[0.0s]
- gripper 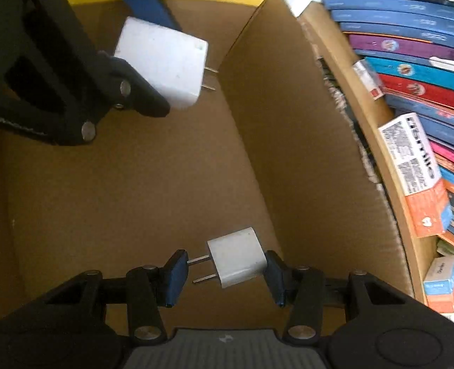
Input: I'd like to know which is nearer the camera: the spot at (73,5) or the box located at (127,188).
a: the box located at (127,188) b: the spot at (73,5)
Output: b
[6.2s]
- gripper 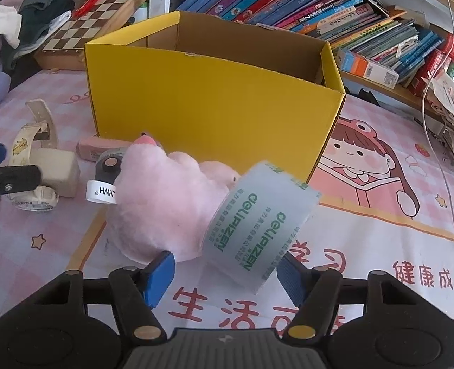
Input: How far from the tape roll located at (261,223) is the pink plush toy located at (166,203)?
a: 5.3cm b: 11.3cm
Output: a
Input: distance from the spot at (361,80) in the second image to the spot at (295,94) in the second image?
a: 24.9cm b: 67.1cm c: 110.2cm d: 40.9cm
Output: d
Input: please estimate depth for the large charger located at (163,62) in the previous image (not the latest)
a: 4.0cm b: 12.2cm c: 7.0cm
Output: b
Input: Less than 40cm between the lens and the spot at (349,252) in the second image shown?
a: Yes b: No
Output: a
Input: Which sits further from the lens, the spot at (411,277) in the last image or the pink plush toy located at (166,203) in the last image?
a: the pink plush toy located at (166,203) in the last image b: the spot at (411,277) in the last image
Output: b
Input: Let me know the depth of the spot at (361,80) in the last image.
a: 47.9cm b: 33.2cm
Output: a
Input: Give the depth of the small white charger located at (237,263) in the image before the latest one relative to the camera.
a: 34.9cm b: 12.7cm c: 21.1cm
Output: b
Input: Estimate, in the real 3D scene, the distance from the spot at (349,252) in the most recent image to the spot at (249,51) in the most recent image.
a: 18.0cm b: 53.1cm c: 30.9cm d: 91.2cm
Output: c
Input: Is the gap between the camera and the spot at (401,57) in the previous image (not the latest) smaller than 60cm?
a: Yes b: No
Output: a
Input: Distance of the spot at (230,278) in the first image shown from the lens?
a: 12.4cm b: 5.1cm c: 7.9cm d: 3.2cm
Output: a
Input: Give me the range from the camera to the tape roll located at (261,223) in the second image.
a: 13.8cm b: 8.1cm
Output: a
